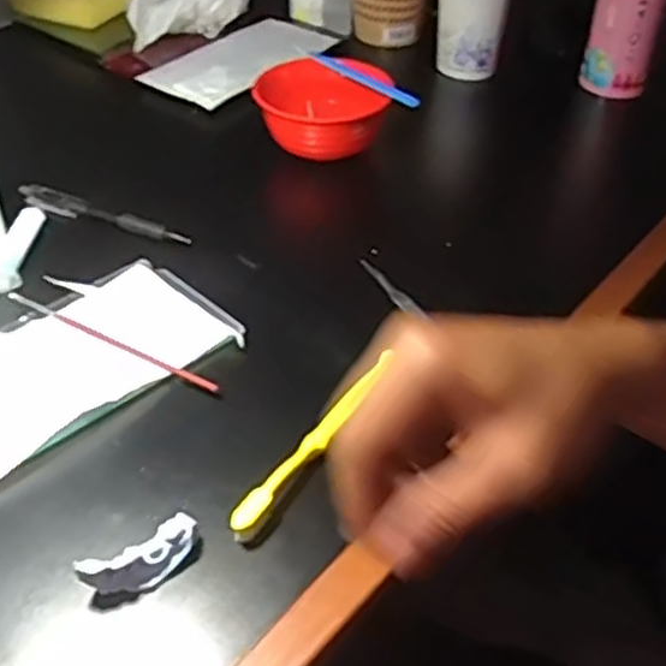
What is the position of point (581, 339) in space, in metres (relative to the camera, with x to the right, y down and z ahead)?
(0.100, 0.003, 0.337)

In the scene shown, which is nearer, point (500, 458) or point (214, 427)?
point (500, 458)

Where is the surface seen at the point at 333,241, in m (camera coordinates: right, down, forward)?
(0.001, -0.083, 0.762)

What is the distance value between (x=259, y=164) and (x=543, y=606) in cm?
87.4

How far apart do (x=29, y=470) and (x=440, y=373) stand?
0.778ft

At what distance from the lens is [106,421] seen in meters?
0.461

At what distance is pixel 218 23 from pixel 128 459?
1.761 feet

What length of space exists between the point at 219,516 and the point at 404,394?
0.478 feet

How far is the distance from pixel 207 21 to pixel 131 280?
389 mm

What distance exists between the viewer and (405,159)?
78.4 cm

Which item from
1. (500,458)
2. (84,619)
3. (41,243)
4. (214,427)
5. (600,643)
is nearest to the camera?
(500,458)

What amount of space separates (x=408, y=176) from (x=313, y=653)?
52.3 centimetres

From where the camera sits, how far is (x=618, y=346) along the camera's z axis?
0.336m

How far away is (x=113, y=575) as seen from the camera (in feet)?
1.240

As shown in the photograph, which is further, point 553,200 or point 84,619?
point 553,200

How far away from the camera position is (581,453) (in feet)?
1.100

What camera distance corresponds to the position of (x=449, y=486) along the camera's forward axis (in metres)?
0.316

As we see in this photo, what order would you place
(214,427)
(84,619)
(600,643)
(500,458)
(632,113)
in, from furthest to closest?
(600,643) → (632,113) → (214,427) → (84,619) → (500,458)

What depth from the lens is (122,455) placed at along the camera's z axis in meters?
0.444

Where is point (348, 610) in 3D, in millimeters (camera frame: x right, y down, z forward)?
(7, 120, 363)

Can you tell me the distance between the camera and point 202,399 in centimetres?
47.5

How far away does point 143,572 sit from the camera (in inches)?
15.11

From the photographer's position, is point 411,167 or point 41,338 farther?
point 411,167
